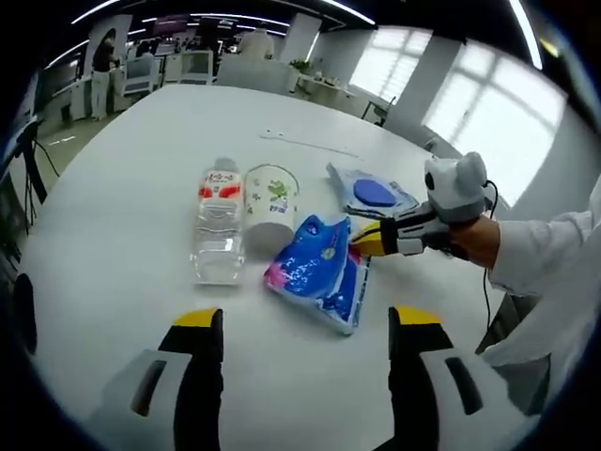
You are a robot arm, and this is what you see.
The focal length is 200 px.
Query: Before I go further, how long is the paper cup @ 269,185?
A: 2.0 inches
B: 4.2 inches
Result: B
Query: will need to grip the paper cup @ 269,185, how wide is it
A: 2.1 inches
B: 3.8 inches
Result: A
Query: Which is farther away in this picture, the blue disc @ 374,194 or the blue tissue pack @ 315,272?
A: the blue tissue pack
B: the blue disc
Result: B
